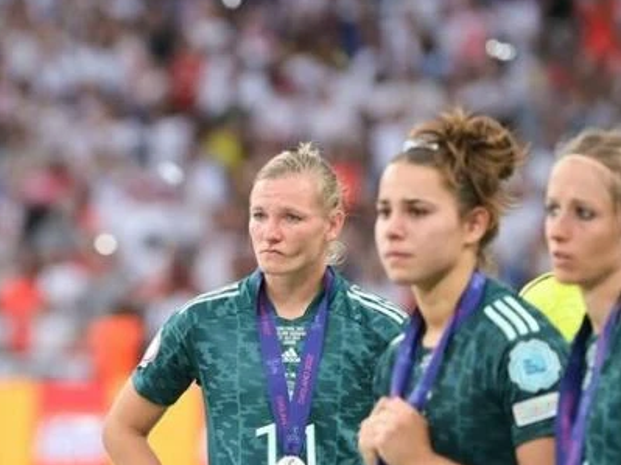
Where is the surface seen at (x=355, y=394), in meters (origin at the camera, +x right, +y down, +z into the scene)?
(0.13, 0.46, 12.52)

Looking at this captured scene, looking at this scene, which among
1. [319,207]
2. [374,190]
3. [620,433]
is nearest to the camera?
[620,433]

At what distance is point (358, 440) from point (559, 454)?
1650mm

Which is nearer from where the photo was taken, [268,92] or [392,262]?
[392,262]

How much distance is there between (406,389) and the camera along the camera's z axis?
1053 centimetres

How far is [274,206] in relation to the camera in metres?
12.3

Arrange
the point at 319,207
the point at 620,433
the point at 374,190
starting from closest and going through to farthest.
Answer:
1. the point at 620,433
2. the point at 319,207
3. the point at 374,190

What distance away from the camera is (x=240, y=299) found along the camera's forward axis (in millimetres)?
12763

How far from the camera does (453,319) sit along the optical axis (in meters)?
10.4

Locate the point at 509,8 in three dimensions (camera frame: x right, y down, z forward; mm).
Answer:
(2128, -2394, 47514)

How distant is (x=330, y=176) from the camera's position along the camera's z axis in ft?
41.5

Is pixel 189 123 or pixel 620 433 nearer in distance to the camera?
pixel 620 433

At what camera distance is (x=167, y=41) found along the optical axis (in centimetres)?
4987

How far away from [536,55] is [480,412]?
120 ft

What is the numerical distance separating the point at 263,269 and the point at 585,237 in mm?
2833

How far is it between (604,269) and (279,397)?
2718 mm

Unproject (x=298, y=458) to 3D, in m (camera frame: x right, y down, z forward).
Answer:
(-0.03, 0.63, 12.45)

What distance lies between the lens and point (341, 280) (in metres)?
12.8

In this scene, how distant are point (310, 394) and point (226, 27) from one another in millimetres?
36857

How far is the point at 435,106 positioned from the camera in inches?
1788

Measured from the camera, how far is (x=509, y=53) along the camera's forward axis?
1752 inches

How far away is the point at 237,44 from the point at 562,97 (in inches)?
211

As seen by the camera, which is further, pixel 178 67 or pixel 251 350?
pixel 178 67
